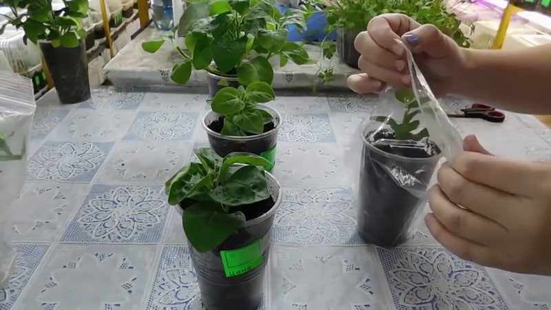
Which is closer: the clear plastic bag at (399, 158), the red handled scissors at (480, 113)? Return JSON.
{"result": "clear plastic bag"}
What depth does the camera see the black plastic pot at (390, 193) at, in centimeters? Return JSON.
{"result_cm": 58.7}
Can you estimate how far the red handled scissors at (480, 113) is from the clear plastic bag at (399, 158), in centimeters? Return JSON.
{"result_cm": 40.7}
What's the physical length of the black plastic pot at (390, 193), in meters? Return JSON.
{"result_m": 0.121}
